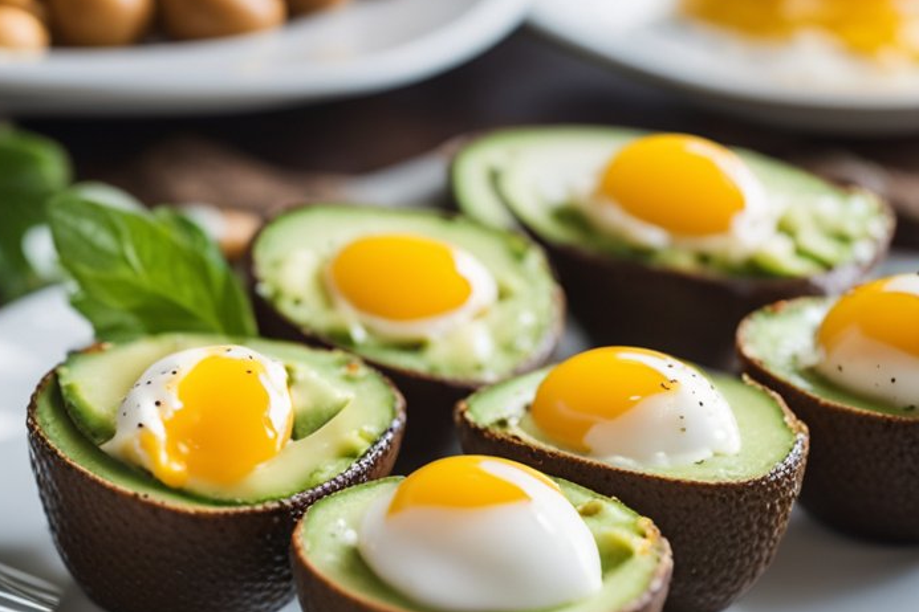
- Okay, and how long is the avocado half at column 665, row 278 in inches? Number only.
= 3.7
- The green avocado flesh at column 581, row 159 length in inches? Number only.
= 3.9
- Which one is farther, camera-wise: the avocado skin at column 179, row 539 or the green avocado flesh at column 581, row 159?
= green avocado flesh
